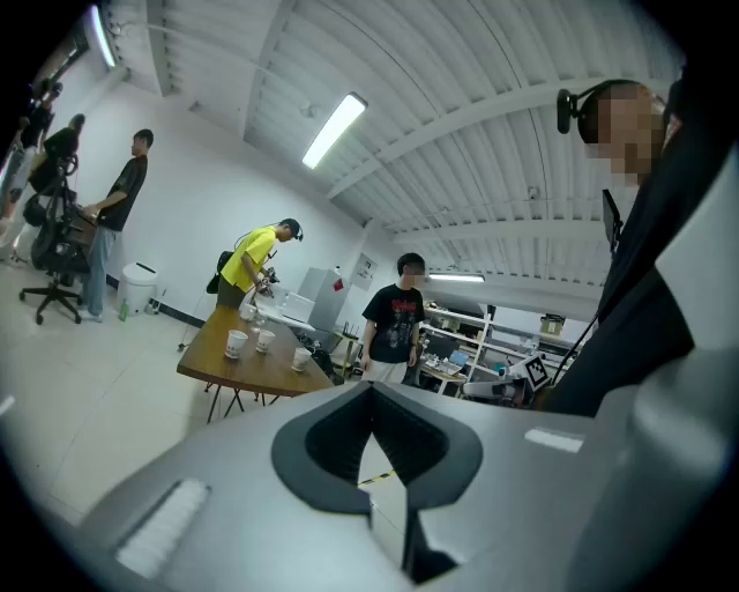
| camera-nearest of the spot at (447, 148) and the spot at (304, 383) | The spot at (304, 383). |
| 3D dist the spot at (345, 222) to the spot at (304, 383) | 2.99 m. |
| camera depth of the spot at (268, 147) | 2.03 m. |
| closest to lens, the spot at (329, 177) or the spot at (345, 222) | The spot at (329, 177). |
| distance camera to the spot at (463, 386) | 0.29 m. |
| the spot at (295, 193) camera range | 2.45 m. |
